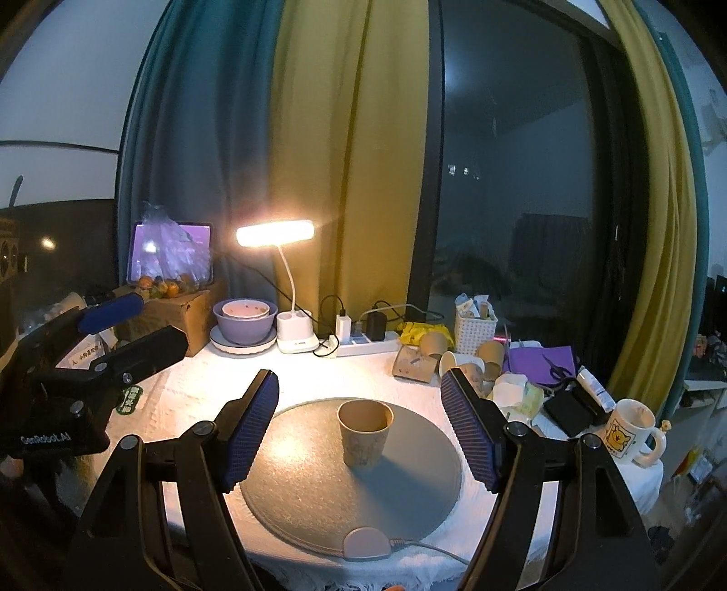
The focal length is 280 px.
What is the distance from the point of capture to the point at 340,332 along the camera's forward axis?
68.7 cm

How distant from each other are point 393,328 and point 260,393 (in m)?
0.69

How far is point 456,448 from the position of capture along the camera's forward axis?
1.243ft

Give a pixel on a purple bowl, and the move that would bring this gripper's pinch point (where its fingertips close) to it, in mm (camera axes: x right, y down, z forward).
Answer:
[245,321], offset (-264, 18, 475)

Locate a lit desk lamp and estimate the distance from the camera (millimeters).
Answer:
[296,327], 696 millimeters

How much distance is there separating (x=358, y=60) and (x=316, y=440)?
2.687 ft

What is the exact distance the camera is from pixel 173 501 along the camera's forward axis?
0.22 metres

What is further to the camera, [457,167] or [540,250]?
[540,250]

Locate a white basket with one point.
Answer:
(474, 325)

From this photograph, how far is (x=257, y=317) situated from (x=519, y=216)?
832mm

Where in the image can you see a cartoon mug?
(631, 432)

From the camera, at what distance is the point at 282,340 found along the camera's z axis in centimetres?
69.2

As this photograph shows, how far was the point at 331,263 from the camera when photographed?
70.9cm

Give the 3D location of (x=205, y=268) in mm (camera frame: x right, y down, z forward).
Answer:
(-411, -76, 661)

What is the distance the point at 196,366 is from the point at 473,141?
3.095 feet

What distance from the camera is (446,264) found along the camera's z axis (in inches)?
30.98

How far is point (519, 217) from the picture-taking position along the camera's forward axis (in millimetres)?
780

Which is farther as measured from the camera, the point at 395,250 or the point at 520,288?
the point at 520,288

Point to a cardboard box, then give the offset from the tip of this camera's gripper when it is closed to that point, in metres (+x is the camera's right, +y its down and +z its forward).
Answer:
(181,309), offset (-0.387, -0.010, 0.389)

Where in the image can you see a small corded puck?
(365, 543)

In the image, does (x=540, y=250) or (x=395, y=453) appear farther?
(x=540, y=250)

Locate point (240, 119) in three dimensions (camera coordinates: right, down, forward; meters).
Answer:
(-0.309, -0.459, 0.568)

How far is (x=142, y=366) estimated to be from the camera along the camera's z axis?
9.4 centimetres
